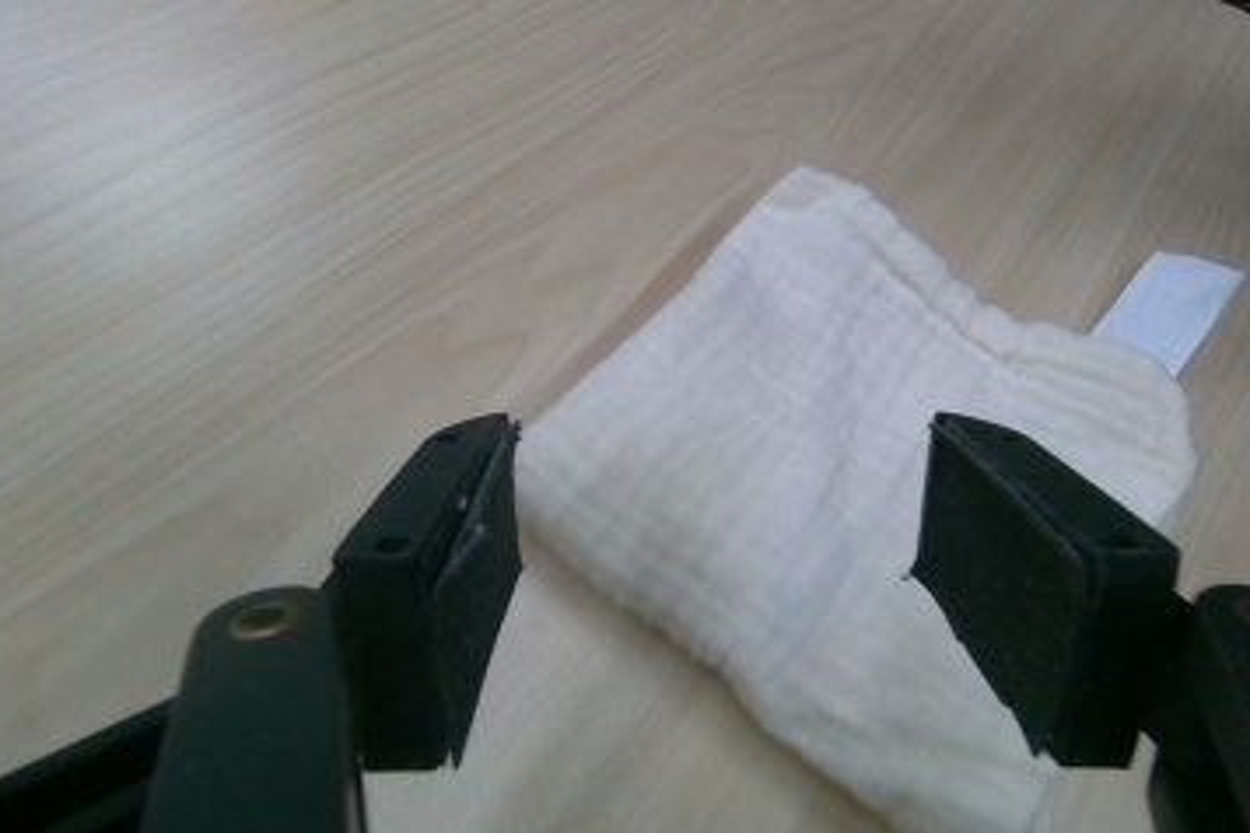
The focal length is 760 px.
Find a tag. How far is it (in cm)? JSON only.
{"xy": [1171, 309], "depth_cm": 26.5}
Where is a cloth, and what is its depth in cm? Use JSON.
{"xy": [835, 488], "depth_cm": 19.3}
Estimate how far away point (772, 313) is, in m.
0.213
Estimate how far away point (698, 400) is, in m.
0.194
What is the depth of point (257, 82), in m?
0.265
